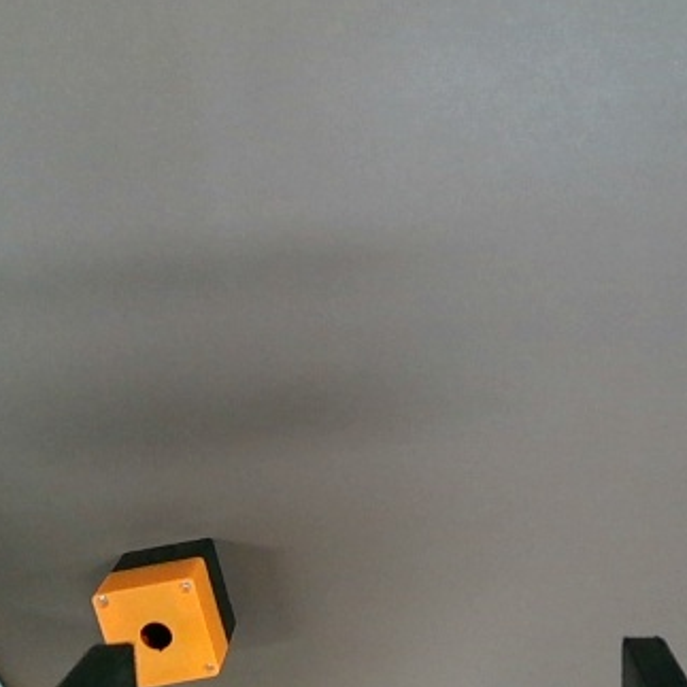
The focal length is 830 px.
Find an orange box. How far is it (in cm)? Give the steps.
Pixel: (162, 602)
Edges: (152, 548), (177, 682)
Span in the image = √((177 − 152)² + (682 − 548)²) = 136 px
Real span ≈ 9.7 cm
Depth = focal length × real span / span in the image = 830 × 9.7 / 136 = 59.2 cm
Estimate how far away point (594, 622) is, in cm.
64.4
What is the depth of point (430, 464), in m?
0.609
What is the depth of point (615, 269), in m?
0.578
